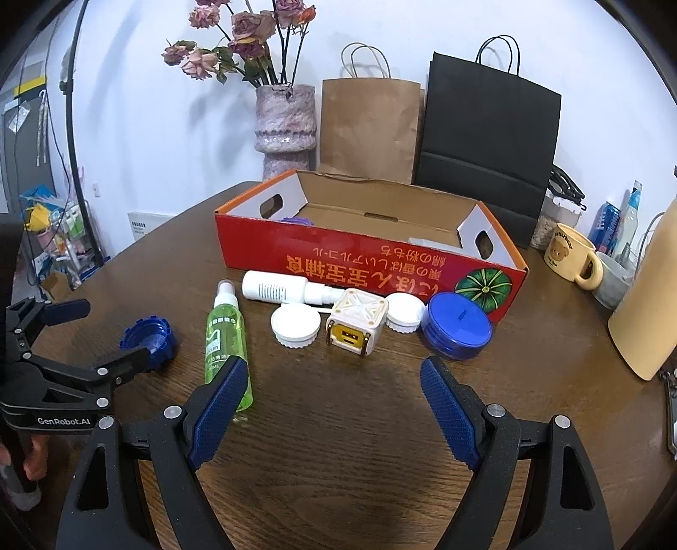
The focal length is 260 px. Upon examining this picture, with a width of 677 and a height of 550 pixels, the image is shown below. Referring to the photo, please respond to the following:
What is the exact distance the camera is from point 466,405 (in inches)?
2.77

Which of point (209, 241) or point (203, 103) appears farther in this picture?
point (203, 103)

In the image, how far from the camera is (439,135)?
36.5cm

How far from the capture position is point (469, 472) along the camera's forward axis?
0.404 feet

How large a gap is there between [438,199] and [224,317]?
14.41 inches

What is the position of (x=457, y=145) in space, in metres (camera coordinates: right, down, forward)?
(0.210, -0.243, 0.363)

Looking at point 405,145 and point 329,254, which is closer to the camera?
point 329,254

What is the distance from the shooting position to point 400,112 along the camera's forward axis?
1.307 feet

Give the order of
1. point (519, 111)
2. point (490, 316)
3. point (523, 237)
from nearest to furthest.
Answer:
point (490, 316) < point (519, 111) < point (523, 237)

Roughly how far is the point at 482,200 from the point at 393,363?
367mm

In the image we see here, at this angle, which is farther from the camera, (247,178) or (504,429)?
(247,178)

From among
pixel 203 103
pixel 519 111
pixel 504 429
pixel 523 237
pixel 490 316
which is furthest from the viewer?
pixel 203 103

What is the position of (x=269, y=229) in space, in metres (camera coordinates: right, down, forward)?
(-0.063, -0.055, 0.243)

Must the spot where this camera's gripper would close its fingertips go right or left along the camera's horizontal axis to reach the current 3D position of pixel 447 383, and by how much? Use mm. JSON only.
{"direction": "right", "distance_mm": 40}

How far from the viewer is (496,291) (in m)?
0.22

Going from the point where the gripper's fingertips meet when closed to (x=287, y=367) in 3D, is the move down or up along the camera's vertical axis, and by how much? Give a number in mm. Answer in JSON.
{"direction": "down", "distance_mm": 26}

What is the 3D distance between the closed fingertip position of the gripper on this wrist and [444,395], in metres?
0.06

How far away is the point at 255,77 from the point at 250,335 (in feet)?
1.61

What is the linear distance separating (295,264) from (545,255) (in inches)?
18.06

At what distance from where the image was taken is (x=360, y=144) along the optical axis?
1.492ft

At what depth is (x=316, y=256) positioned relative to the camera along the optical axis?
0.25 metres

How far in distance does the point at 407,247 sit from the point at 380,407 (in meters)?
0.13

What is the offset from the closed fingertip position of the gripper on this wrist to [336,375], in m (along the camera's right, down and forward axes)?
(0.000, 0.031, 0.060)

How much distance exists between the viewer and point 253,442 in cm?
14.1

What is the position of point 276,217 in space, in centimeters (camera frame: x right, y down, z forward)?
(-8.6, -10.0, 36.3)

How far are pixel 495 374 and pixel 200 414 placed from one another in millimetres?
224

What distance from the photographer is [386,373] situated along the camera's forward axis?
192 millimetres
